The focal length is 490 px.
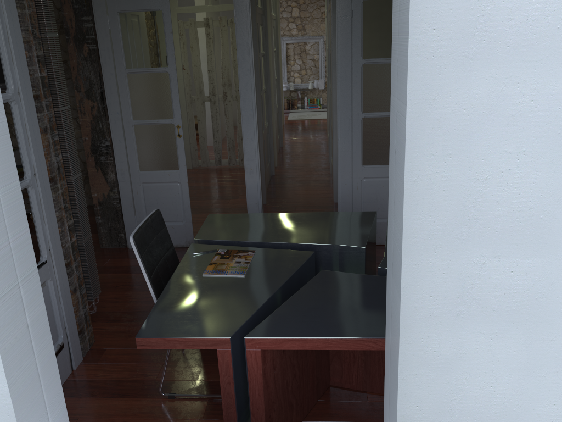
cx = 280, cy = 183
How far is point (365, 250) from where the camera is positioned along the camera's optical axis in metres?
2.75

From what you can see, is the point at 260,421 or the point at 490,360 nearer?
the point at 490,360

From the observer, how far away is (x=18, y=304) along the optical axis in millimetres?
1246

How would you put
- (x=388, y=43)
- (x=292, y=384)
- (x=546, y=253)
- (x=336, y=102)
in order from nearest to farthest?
(x=546, y=253)
(x=292, y=384)
(x=388, y=43)
(x=336, y=102)

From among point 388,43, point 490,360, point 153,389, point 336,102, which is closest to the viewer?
point 490,360

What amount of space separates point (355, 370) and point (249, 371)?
77 cm

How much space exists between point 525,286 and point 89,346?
2659mm

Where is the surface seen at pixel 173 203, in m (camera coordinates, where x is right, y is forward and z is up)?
(-0.96, 4.36, -0.17)

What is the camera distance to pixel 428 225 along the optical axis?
4.00 feet

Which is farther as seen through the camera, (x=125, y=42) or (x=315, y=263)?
(x=125, y=42)

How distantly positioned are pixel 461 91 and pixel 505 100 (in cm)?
10

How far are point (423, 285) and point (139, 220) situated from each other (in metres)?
3.57

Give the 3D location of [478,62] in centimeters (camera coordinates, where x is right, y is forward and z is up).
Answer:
(45, 110, 27)

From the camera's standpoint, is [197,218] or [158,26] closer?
[158,26]

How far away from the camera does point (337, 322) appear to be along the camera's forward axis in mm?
2038

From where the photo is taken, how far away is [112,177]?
14.2ft

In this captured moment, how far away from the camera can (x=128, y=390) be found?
2.66 m

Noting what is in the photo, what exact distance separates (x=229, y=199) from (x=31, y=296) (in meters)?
4.47

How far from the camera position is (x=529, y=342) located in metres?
1.30

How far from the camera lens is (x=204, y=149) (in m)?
7.16

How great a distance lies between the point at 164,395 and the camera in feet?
8.50

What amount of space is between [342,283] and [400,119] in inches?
58.5

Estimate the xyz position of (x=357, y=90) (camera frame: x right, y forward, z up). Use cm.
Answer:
(62, 396, 75)
